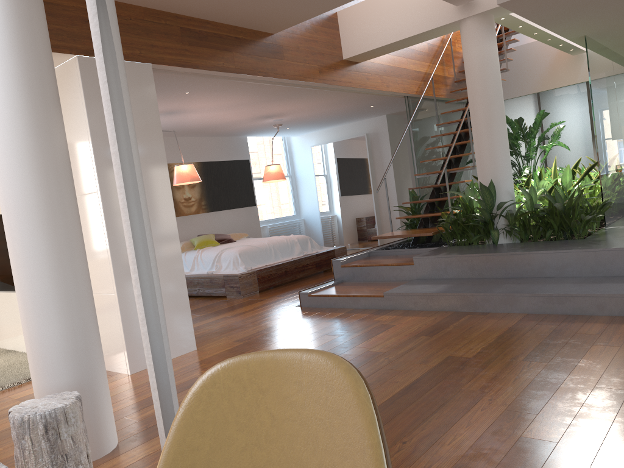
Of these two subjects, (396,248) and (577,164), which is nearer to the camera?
(396,248)

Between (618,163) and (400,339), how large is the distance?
3958 millimetres

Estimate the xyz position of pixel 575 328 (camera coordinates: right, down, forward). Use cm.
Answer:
(170, 61, 348)

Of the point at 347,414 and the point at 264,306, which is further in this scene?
the point at 264,306

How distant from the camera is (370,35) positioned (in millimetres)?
5875

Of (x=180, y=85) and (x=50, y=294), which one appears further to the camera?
(x=180, y=85)

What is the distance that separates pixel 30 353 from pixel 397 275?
3.60 metres

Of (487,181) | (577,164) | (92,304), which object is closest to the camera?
(92,304)

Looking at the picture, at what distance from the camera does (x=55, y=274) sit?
2.45 metres

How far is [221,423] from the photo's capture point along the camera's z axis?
118 cm

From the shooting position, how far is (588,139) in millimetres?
8618

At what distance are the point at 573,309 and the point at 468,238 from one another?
5.93 ft

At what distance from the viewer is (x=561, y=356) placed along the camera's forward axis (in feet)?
9.91

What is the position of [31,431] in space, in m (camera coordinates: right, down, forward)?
(-1.04, 0.74, 2.02)

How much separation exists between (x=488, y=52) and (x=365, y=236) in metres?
5.24

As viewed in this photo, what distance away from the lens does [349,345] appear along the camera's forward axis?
382 cm

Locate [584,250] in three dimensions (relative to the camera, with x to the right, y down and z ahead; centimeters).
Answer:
(214, 13, 425)

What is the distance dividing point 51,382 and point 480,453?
6.18 ft

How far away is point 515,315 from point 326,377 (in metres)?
3.23

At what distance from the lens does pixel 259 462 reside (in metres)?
1.13

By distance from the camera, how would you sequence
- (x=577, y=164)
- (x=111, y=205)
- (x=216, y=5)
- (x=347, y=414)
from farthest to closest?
1. (x=577, y=164)
2. (x=216, y=5)
3. (x=111, y=205)
4. (x=347, y=414)

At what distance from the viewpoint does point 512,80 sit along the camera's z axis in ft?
30.0

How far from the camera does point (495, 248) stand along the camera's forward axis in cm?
502
